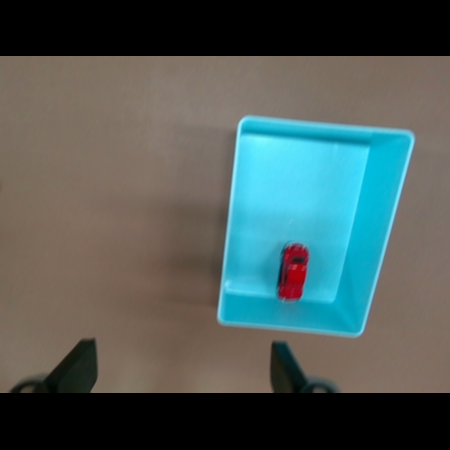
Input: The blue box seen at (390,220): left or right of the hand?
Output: That's right.
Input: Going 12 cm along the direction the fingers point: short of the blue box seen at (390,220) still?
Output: Yes.
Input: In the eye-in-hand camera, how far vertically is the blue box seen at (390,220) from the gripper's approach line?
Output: Move 5.9 cm up.
